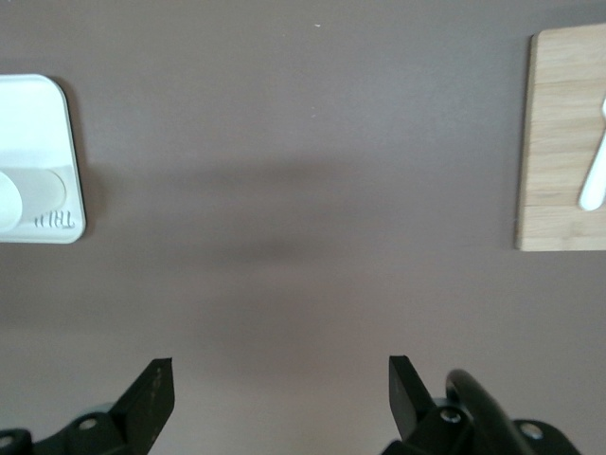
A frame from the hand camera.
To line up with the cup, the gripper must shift left.
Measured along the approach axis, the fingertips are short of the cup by 288 mm.
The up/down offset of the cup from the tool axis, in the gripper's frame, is 72 mm up.
